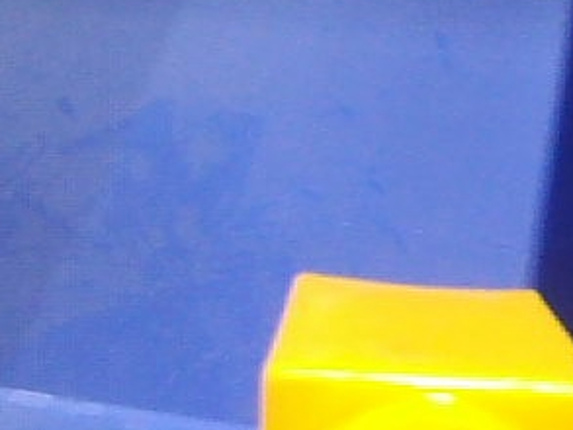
**Tell me the distance from the camera to point x=96, y=116. Measure in mm.**
From the viewpoint of this photo, point x=96, y=116 is 464 mm away.

**Tell me the distance from the camera to point x=425, y=309. Measure in mm.**
From the viewpoint of this photo, point x=425, y=309 is 108 mm away.

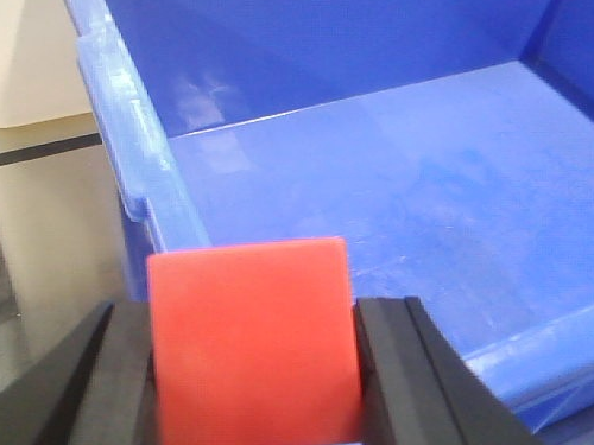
**Tell me the distance from the camera to the red cube @ x=252, y=345. Measure in mm.**
From the viewpoint of this photo, the red cube @ x=252, y=345 is 97 mm away.

**Tell me the distance from the camera to point x=538, y=151. Measure in mm.**
From the viewpoint of this photo, point x=538, y=151 is 520 mm away.

